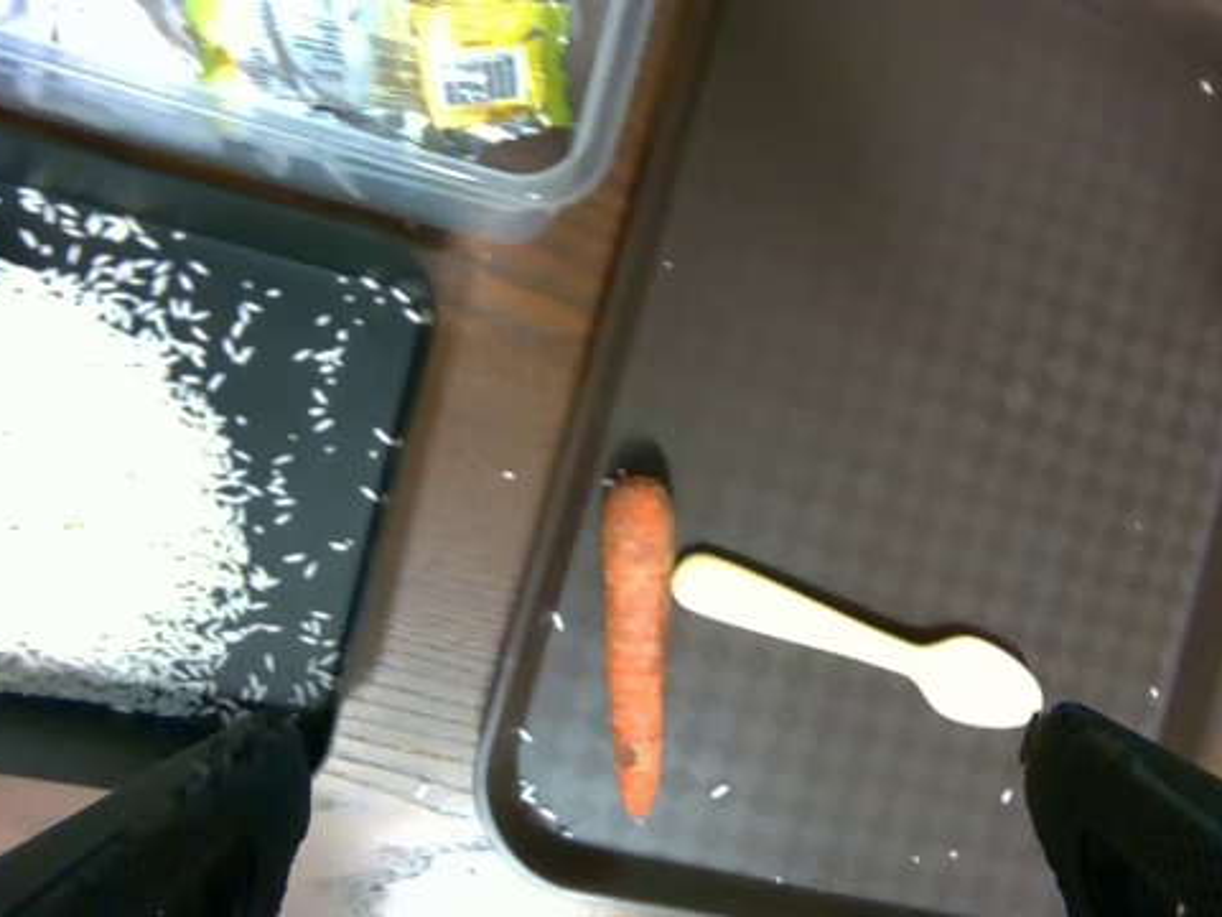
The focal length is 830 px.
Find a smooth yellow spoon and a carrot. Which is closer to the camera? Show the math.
Smooth yellow spoon: pixel (978, 686), depth ≈ 34.0 cm
Carrot: pixel (640, 518), depth ≈ 29.1 cm
Compare the depths: 29.1 < 34.0
Closer to the camera: carrot
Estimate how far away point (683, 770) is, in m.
0.322
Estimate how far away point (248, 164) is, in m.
0.276
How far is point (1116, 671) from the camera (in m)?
0.357
